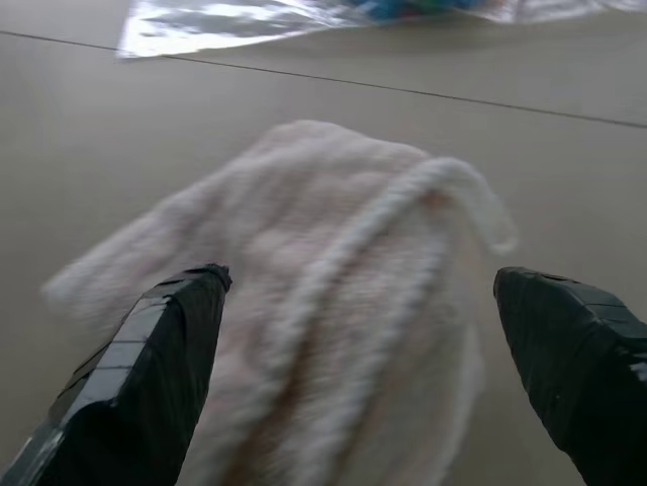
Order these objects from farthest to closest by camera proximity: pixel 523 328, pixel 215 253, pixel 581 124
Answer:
pixel 581 124, pixel 215 253, pixel 523 328

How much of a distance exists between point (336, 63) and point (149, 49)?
136mm

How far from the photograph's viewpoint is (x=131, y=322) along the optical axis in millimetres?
67

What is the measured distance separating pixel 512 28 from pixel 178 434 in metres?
0.325

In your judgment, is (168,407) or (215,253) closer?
(168,407)

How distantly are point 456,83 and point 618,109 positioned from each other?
0.297 ft

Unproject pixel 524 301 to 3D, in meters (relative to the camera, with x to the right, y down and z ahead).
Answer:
(0.046, 0.013, 0.088)

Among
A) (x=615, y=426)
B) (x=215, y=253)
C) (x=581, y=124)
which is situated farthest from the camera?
(x=581, y=124)

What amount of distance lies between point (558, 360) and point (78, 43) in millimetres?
359

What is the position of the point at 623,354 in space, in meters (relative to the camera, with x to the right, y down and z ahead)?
(0.047, 0.017, 0.060)

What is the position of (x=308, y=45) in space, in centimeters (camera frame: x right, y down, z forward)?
(-0.5, -13.4, 27.5)

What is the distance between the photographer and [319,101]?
0.237 metres

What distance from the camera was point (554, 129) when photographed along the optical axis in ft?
0.713

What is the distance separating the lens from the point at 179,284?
3.19 inches

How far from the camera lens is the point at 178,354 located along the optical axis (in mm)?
70

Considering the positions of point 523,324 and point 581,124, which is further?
point 581,124

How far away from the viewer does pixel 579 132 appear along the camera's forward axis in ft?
0.708

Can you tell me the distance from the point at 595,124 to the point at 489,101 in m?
0.057

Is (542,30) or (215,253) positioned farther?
(542,30)

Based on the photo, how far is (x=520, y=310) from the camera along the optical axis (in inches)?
3.55

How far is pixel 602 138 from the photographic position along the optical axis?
8.37 inches

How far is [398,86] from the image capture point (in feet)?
0.803
